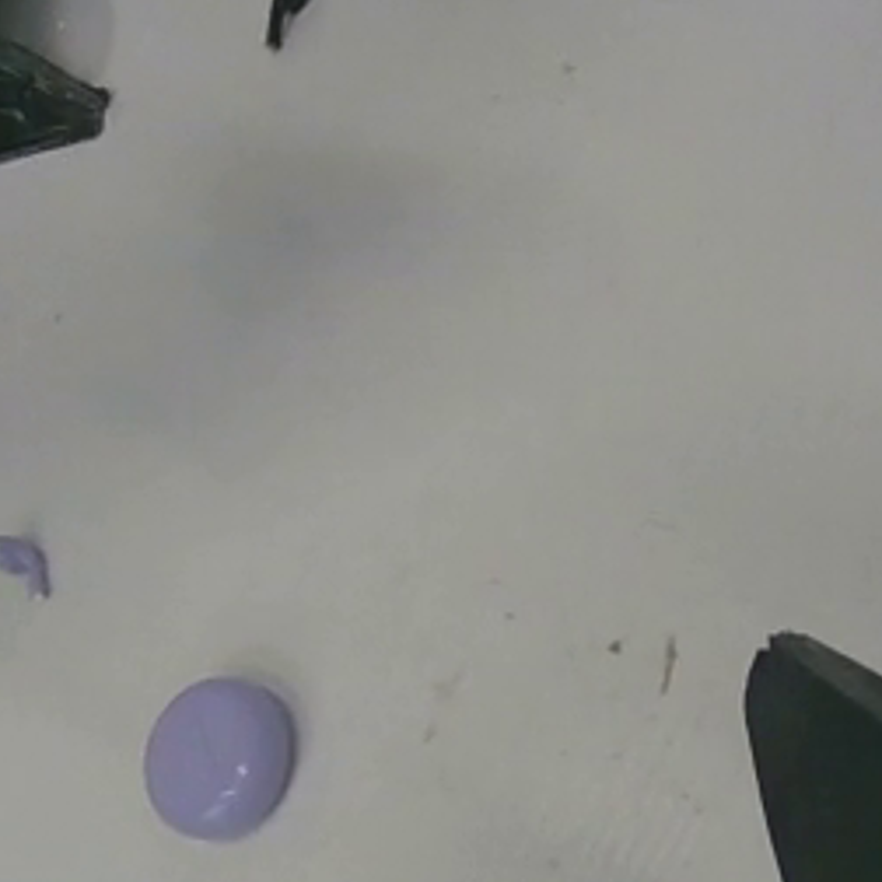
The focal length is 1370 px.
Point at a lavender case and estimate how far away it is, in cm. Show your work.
Location: (218, 757)
Endpoints: (220, 677), (220, 841)
Apparent size = 841 − 677 = 164 px
Actual size ≈ 4.9 cm
Distance from the camera = focal length × actual size ÷ apparent size = 1370 × 4.9 ÷ 164 = 40.9 cm
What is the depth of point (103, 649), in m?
0.48
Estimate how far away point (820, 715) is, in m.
0.13
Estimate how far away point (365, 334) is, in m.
0.47
